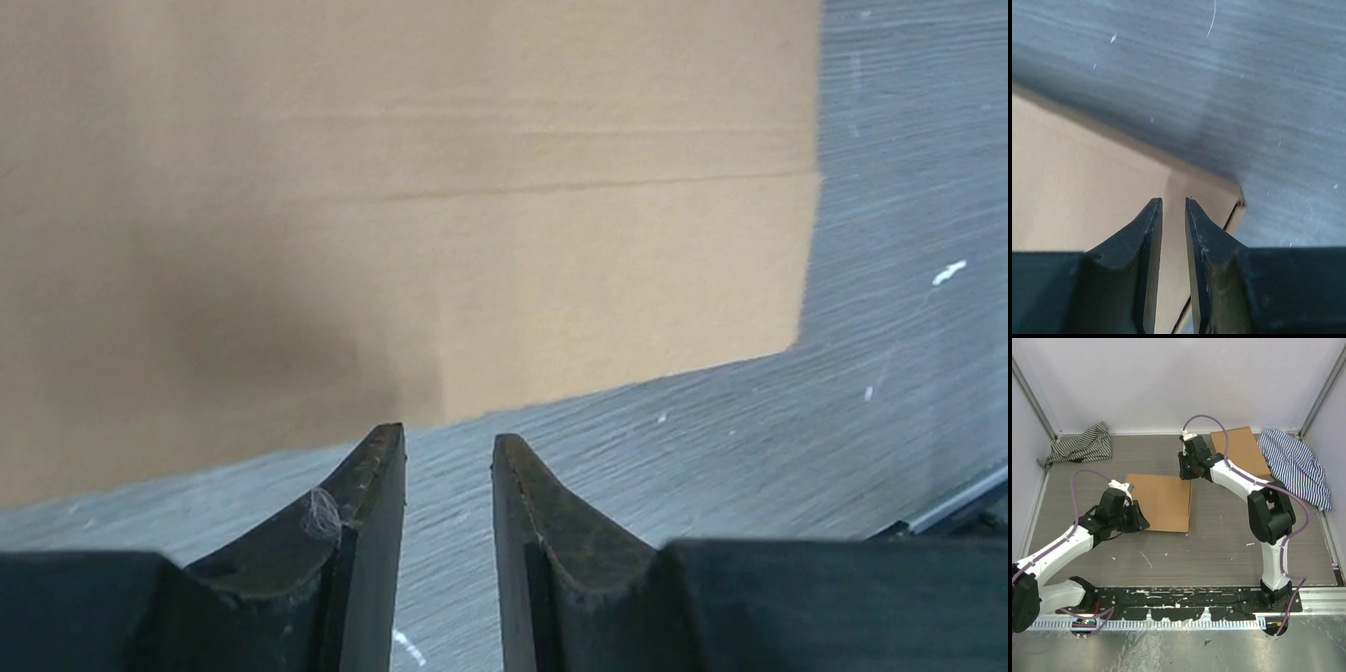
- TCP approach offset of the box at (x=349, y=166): 4.3 centimetres
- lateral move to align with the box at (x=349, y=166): Left 2.0 centimetres
